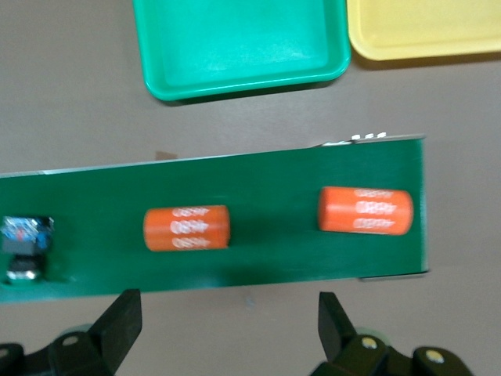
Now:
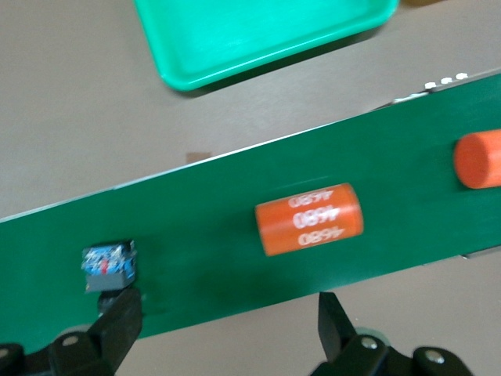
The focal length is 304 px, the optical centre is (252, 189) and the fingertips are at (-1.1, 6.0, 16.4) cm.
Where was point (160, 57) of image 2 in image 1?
[147, 69]
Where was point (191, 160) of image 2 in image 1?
[159, 157]
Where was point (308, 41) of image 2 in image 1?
[272, 80]
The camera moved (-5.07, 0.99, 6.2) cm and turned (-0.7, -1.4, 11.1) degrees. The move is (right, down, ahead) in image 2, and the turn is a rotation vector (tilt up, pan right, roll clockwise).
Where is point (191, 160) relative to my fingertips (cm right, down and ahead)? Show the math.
Match in image 1: (159, 157)
Lens distortion: small
Corrected for the turn = (159, 157) rotated by (0.7, 1.4, -11.1) degrees = (162, 171)
Disparity in x = 162 − 191 = -29 px
Pixels from centre = 162 − 252 = -90 px
Depth = (focal length × move right − pixels from centre × move ahead) ÷ disparity = (304 × (-5.07) − (-90) × 6.2) ÷ (-29) = (-1541.28 − (-558)) ÷ (-29) = -983.28 ÷ (-29) = 33.9 cm
Right of the camera = (x − centre x) × depth ÷ focal length = (191 − 252) × 33.9 ÷ 304 = -6.8 cm
Down from the camera = (y − centre y) × depth ÷ focal length = (160 − 189) × 33.9 ÷ 304 = -3.2 cm
Offset = (right, down, depth) − fingertips = (-6.8, -3.2, 33.9) − (-1.1, 6.0, 16.4) = (-5.7, -9.2, 17.5) cm
Would closing now pinch that exact spot? no
